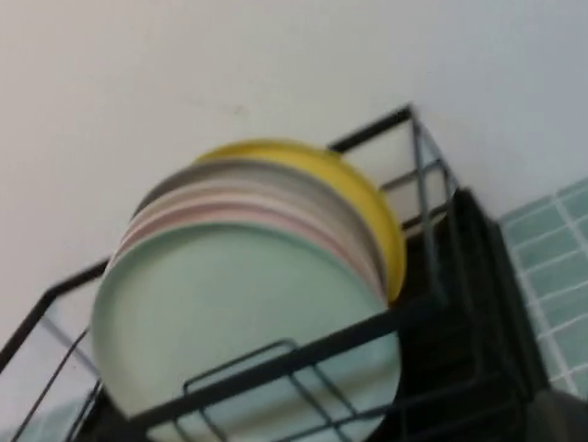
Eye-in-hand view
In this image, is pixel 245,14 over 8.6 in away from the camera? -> yes
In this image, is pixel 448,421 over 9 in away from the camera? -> yes
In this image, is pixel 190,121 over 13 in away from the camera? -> yes
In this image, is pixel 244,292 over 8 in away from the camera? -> yes
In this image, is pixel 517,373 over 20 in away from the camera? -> no
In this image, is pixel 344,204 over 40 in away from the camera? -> no
